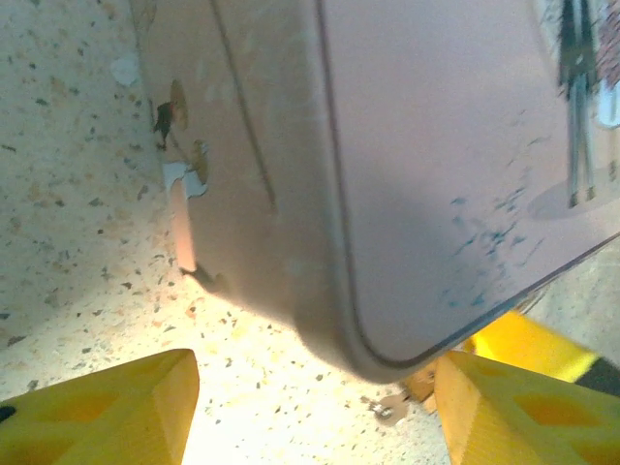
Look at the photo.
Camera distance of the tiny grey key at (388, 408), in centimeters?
19.4 centimeters
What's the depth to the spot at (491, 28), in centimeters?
8.3 centimeters
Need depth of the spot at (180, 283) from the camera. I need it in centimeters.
12.7 centimeters
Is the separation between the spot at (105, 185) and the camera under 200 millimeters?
Yes
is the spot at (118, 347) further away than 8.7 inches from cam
No
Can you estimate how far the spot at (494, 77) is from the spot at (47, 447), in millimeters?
111 millimeters
